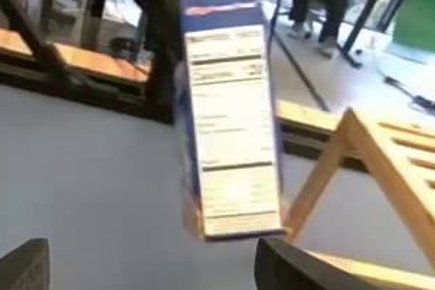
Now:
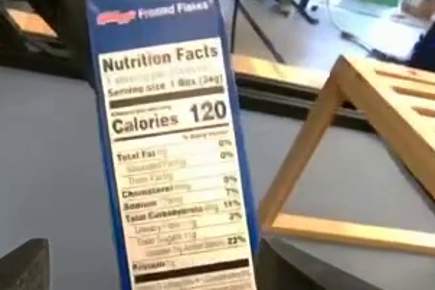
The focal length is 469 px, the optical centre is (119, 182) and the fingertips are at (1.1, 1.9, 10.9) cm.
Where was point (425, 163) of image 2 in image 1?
[410, 209]
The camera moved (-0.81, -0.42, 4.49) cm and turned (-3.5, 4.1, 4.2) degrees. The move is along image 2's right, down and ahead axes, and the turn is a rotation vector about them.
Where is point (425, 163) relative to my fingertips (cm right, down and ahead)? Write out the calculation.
In image 1: (410, 209)
Lens distortion: small
Corrected for the turn = (410, 209) rotated by (3.5, -4.1, -4.2) degrees = (365, 161)
Parallax in x = 365 - 425 = -60 px
Pixels from centre = 365 - 119 = 246 px
Depth = (focal length · move right - pixels from centre · move ahead) / parallax = (469 · (-0.81) - 246 · 4.49) / (-60) = (-379.89 - 1104.54) / (-60) = -1484.43 / (-60) = 24.7 cm
Right of the camera ≈ 16.3 cm
Down from the camera ≈ -1.0 cm
From the fingertips = (right, down, depth) - fingertips = (16.3, -1.0, 24.7) - (1.1, 1.9, 10.9) = (15.2, -2.9, 13.8) cm
Would the fingertips close on that exact spot? no
